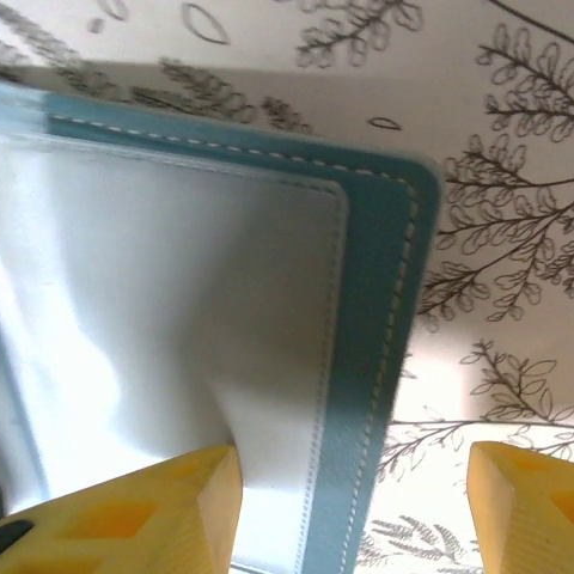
**Question:** Determine whether the card holder located at (184, 284) is positioned to the right of the gripper in the frame.
**Answer:** No.

**Question:** Using the camera on the wrist, should the hand be nudged up or down to point right at the card holder located at (184, 284)?
**Answer:** up

**Question:** Checking: how far is the card holder located at (184, 284) from my camera right now? [centimetres]
**Answer:** 8.0

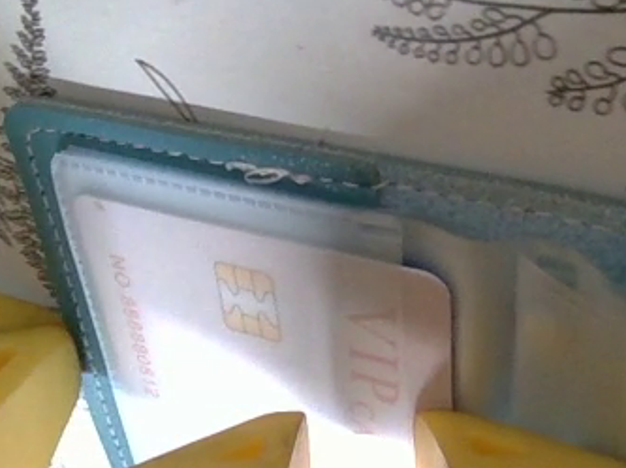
**Question:** Determine whether the card holder located at (470, 224) is positioned to the right of the gripper in the frame.
**Answer:** Yes.

**Question:** Using the camera on the wrist, should the hand be nudged up or down to point right at the card holder located at (470, 224)?
**Answer:** up

**Question:** Checking: how far is the card holder located at (470, 224) from my camera right now? [centimetres]
**Answer:** 7.7

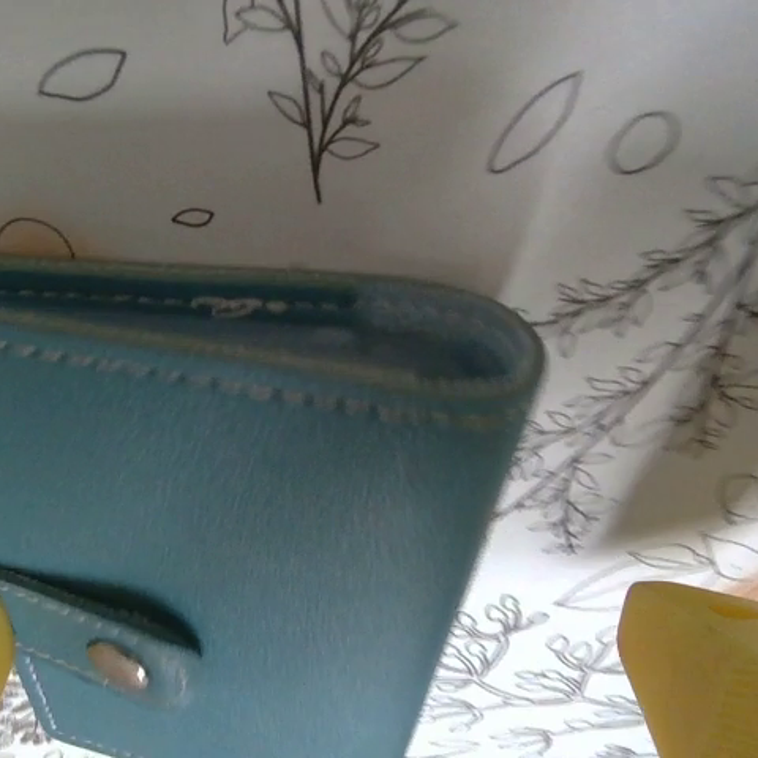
**Question:** Determine whether the small metal stud located at (122, 670) is positioned to the right of the gripper in the frame.
**Answer:** No.

**Question:** Using the camera on the wrist, should the hand be nudged up or down to point right at the card holder located at (217, 480)?
**Answer:** up

**Question:** Checking: how far is the small metal stud located at (122, 670) from my camera right now? [centimetres]
**Answer:** 8.8

